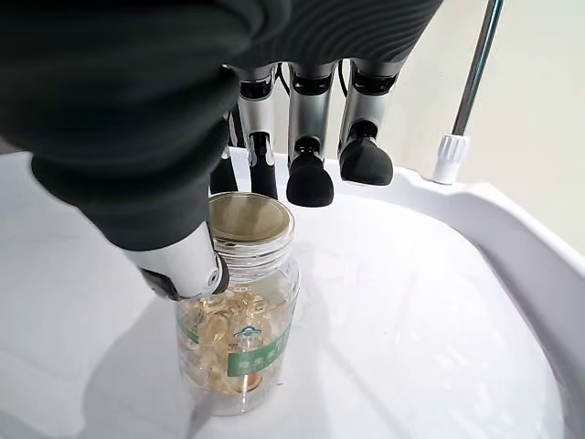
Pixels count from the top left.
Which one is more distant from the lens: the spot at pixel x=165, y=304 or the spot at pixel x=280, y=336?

spot at pixel x=165, y=304

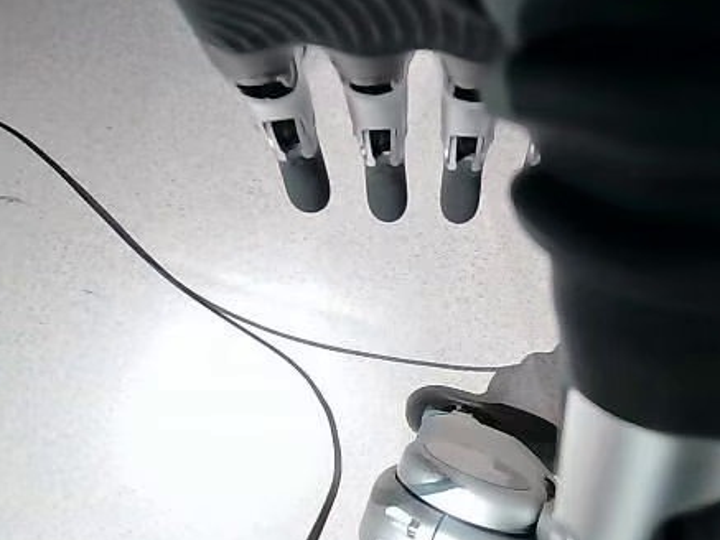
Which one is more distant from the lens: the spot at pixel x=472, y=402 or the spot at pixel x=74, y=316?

spot at pixel x=74, y=316

